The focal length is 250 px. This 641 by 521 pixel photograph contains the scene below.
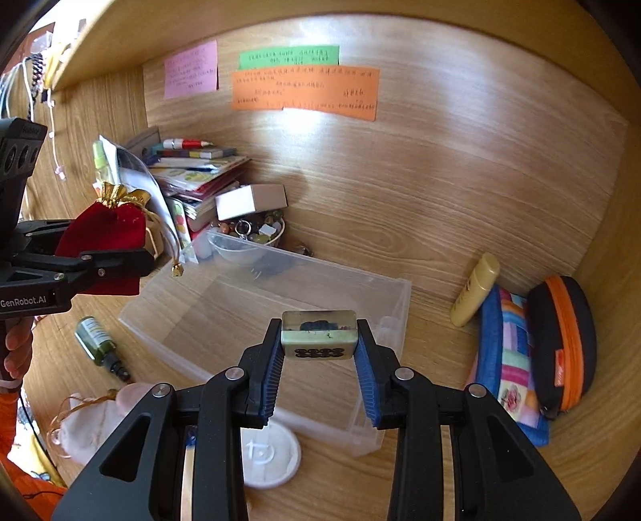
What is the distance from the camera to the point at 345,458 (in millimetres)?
173

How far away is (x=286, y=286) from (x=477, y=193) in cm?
25.4

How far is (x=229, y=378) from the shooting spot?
0.075 meters

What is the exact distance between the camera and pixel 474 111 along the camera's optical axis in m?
0.179

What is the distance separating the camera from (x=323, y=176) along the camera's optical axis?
309 mm

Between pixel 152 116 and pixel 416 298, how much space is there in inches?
23.62

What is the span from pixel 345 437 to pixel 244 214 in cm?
27.4

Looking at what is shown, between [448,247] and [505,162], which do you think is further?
[448,247]

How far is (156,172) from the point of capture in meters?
0.292

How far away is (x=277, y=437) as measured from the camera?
164 mm

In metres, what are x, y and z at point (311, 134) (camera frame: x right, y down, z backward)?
(-0.006, -0.165, -0.279)

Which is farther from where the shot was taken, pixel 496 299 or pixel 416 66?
pixel 496 299

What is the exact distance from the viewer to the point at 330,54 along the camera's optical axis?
20.2 centimetres

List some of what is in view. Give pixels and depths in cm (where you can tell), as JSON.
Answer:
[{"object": "wooden desk", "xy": [421, 240], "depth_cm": 29.8}, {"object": "yellow tube", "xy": [474, 289], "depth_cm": 24.5}, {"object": "white cardboard box", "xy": [250, 200], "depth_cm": 28.9}, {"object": "orange zip", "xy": [572, 344]}, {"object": "patchwork fabric pouch", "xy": [509, 360], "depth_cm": 17.5}, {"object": "clear rectangular plastic bin", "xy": [280, 276]}]

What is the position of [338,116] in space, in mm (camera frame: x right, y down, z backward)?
(26, -176, -252)

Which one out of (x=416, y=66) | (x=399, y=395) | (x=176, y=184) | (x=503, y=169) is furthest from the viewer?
(x=176, y=184)

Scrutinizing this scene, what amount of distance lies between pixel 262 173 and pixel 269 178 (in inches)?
0.55

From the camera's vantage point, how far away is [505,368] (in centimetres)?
17.1
